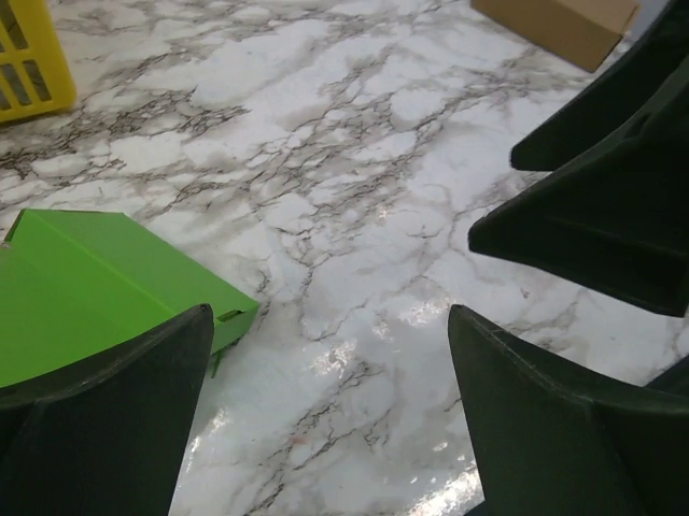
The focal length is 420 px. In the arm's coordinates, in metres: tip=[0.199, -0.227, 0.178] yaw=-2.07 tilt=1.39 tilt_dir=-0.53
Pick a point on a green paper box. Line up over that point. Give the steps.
Green paper box: pixel (89, 280)
Going straight down, the gripper lands at: (294, 404)
Offset right in the picture ≈ -0.121 m
Offset up in the picture ≈ 0.048 m
Picture right, in the arm's axes = (cos(yaw), sin(yaw)) = (cos(-2.07), sin(-2.07)) = (-0.479, -0.878)
Picture up, in the arm's axes = (-sin(yaw), cos(yaw)) = (0.878, -0.479)
Move = offset right × picture right + offset up × picture up = -0.121 × (-0.479, -0.878) + 0.048 × (0.878, -0.479) = (0.100, 0.083) m
Goal = tip + move = (0.199, -0.227) + (0.100, 0.083) = (0.299, -0.144) m
Distance to move = √(0.100² + 0.083²) = 0.130 m
Lined up already (within 0.02 m)? 0.130 ≥ 0.02, so no
